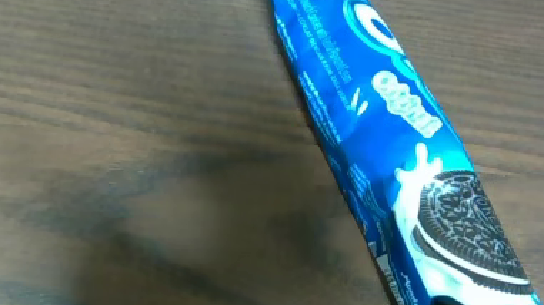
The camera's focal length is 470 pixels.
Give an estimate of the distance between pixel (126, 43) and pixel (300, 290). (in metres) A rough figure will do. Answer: 0.14 metres
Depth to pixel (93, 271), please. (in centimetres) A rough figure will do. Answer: 18 centimetres
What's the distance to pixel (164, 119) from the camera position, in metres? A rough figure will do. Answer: 0.21 metres
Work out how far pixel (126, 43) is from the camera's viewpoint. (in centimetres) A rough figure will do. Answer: 22 centimetres
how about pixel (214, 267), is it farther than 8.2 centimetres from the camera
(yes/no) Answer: yes
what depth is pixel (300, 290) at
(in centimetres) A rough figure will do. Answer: 19 centimetres
